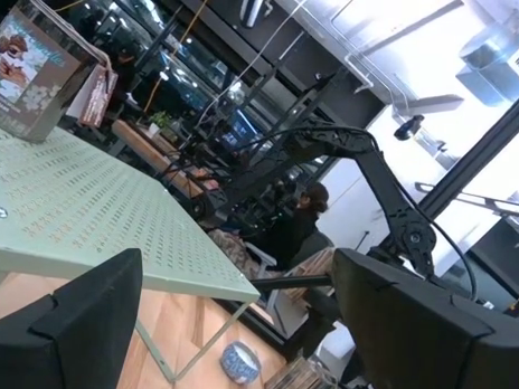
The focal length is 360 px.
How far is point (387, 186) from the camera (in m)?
0.59
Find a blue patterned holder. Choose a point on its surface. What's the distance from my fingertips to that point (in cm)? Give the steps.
Where the fingertips would meet: at (240, 268), depth ≈ 11.0 cm
Blue patterned holder: at (238, 361), depth ≈ 58.0 cm
Ahead = object depth - fingertip depth = 58.0 - 11.0 = 47.0 cm
Right of the fingertips ≈ 4.1 cm
Down from the fingertips ≈ 23.2 cm
Distance = sqrt(ahead^2 + right^2 + down^2) = sqrt(47.0^2 + 4.1^2 + 23.2^2) = 52.6 cm
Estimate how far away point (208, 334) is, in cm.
65.6
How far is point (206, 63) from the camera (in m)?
3.82
